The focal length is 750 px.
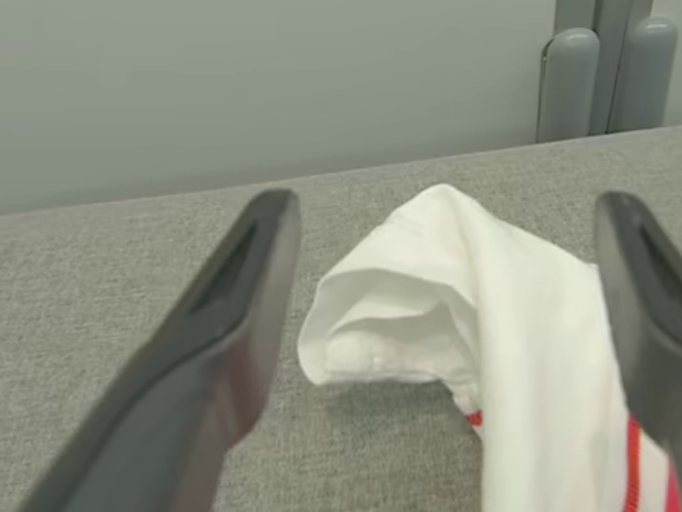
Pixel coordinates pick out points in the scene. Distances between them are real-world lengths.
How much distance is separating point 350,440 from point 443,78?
399mm

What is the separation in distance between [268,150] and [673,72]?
0.330 m

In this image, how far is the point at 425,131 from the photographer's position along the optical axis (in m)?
0.591

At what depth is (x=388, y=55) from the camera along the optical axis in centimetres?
53.4

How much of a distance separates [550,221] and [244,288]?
0.626 feet

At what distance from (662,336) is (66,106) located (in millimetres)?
547

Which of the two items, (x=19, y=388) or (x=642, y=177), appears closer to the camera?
(x=19, y=388)

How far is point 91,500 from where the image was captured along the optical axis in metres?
0.068

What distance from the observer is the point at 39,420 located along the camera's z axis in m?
0.223

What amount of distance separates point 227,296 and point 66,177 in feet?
1.839

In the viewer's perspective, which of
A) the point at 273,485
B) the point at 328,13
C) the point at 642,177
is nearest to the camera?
the point at 273,485

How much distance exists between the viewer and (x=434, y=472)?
0.643ft

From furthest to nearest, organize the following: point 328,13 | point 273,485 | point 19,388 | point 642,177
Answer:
point 328,13
point 642,177
point 19,388
point 273,485

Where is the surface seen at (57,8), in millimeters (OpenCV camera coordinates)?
(-186, -164, 498)

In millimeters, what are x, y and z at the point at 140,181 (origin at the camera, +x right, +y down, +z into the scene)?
(-158, -61, 612)

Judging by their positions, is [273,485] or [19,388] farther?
[19,388]

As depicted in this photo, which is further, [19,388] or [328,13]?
[328,13]

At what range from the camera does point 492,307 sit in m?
0.177

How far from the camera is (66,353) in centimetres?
23.9

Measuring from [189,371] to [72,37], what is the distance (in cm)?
49.3

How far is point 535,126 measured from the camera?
589 mm

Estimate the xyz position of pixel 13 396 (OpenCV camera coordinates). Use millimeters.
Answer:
(-94, 40, 231)

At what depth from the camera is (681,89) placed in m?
0.574
